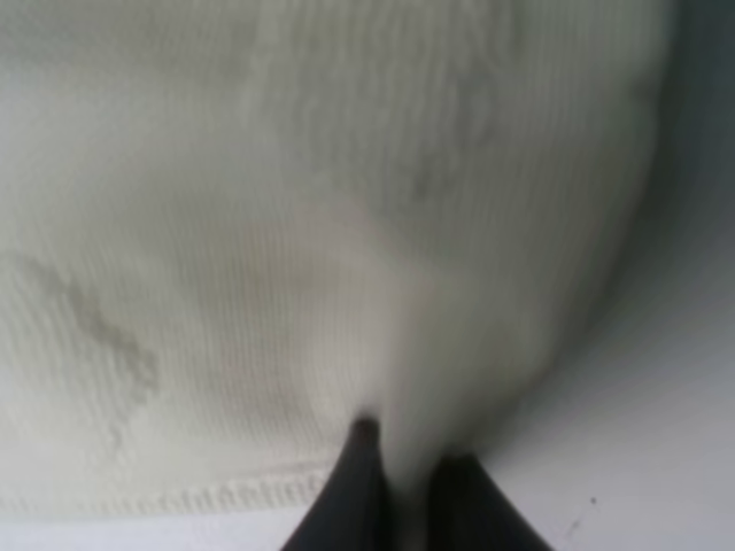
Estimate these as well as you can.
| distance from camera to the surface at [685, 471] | 119 mm |
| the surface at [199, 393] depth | 121 mm |
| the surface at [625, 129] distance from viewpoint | 100 mm |
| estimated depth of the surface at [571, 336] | 112 mm |
